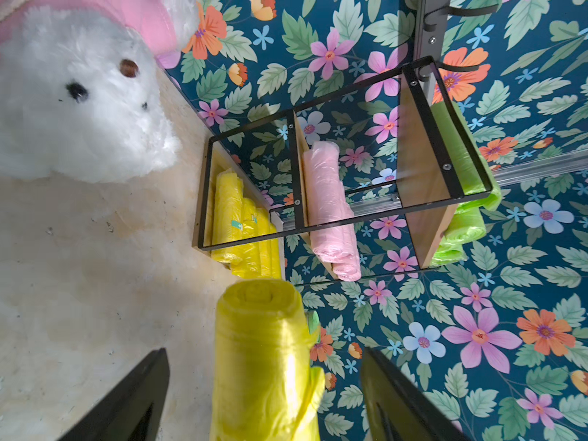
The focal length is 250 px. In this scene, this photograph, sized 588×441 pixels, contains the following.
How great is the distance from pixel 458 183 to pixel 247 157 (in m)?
0.457

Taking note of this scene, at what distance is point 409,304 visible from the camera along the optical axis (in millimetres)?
716

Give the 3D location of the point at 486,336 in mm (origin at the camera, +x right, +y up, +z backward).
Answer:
(459, -262, -642)

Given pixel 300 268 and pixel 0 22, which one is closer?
pixel 0 22

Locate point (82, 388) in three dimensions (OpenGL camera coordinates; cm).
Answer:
(-18.1, -13.5, -19.3)

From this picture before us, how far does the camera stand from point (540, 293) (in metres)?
0.643

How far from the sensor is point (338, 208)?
0.345 metres

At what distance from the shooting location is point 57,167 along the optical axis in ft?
0.553

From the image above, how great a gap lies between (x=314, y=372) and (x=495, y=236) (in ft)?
2.642

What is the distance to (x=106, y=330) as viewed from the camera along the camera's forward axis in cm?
22.0

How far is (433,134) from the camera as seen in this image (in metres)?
0.315

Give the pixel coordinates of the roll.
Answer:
(264, 355)

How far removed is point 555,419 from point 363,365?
74.5cm

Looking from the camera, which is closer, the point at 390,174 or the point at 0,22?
the point at 0,22

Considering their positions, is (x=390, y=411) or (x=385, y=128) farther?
(x=385, y=128)

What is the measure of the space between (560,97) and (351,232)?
20.21 inches

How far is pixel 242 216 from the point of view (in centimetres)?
42.8

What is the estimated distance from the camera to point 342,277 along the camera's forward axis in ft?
1.770
